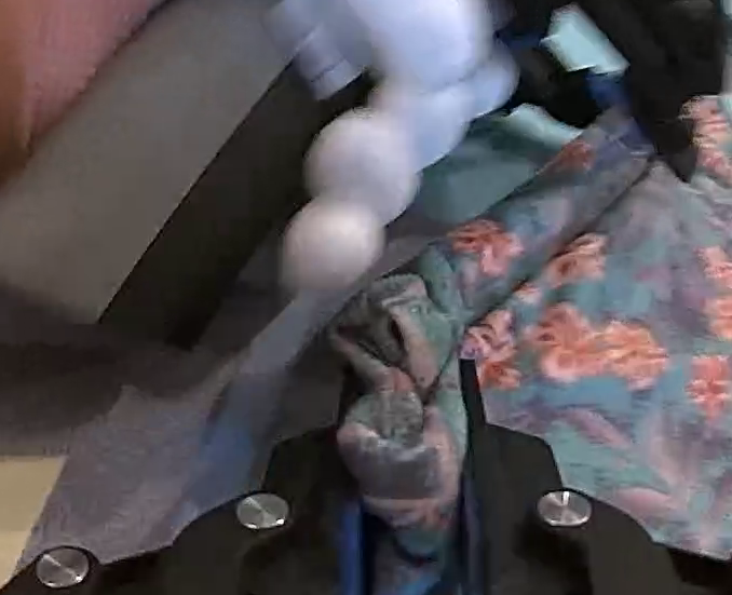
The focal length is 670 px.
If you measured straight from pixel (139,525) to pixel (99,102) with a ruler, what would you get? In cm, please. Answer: Around 7 centimetres.
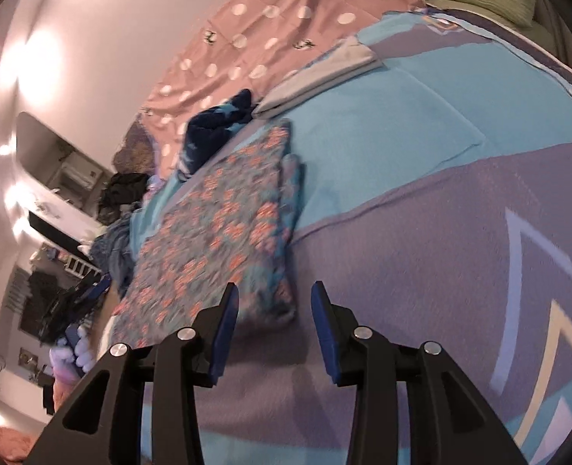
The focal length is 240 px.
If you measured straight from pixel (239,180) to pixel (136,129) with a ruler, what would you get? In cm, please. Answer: Around 140 centimetres.
